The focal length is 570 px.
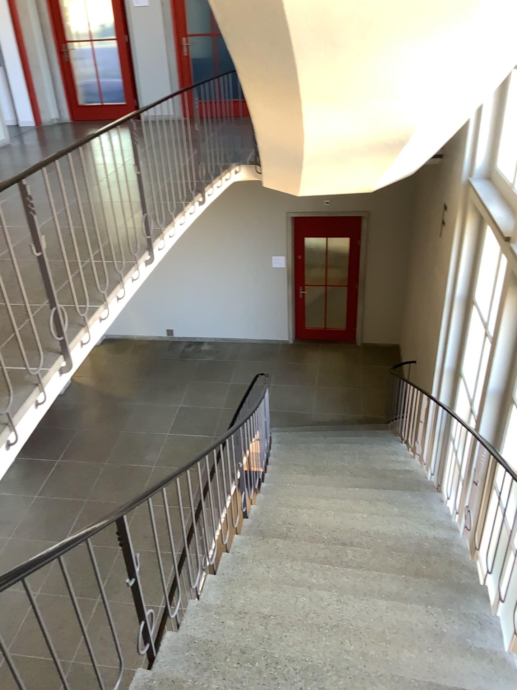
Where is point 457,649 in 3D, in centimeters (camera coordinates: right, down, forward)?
(96, 150, 276)

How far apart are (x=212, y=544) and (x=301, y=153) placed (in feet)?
9.53

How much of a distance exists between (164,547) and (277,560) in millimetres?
1210

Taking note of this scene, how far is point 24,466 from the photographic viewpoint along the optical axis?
8.60 feet

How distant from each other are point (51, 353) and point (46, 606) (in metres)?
1.41

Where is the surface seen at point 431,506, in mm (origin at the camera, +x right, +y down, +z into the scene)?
(1457, 1420, 4809)

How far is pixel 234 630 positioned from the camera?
2.78m

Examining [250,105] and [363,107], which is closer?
[363,107]

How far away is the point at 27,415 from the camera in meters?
2.62

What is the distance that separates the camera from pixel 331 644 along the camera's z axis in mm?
2709

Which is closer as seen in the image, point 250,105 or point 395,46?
point 395,46

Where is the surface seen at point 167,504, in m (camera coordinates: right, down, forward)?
(-0.43, 0.78, 2.69)

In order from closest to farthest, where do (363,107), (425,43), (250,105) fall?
(425,43), (363,107), (250,105)

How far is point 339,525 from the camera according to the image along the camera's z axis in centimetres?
424

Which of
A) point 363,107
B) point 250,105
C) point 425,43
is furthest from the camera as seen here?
point 250,105

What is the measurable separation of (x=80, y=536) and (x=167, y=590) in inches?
39.7

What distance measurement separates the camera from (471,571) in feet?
11.8

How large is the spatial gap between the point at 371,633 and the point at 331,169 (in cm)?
354

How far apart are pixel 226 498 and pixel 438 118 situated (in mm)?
2832

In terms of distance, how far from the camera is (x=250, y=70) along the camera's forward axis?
10.3ft

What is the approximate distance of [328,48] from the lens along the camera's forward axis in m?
2.69

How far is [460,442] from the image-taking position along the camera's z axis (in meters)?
4.35
